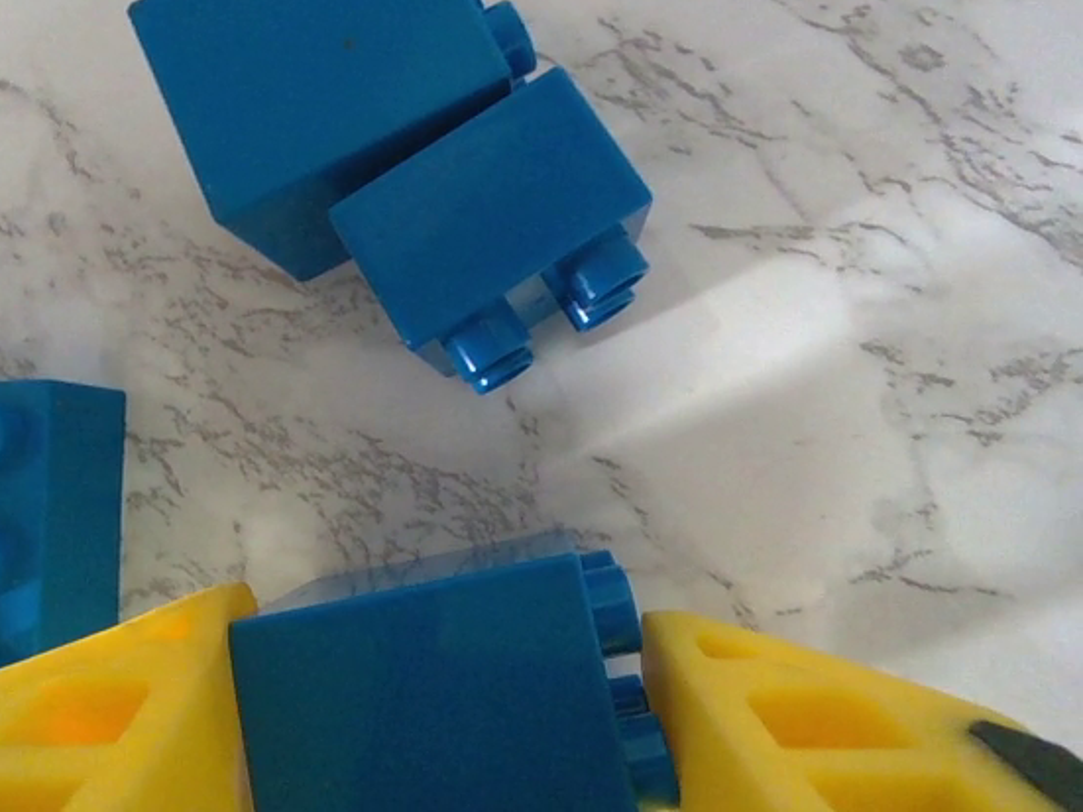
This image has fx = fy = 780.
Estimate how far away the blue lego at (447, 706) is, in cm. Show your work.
Real span ≈ 3.7 cm
Opposite edges: (246, 739), (609, 681)
Span in the image = sqrt((609 - 246)^2 + (739 - 681)^2) = 368 px
Depth = focal length * real span / span in the image = 780 * 3.7 / 368 = 7.8 cm
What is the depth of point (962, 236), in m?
0.11
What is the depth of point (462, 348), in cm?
8.7
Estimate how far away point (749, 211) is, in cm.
11.3
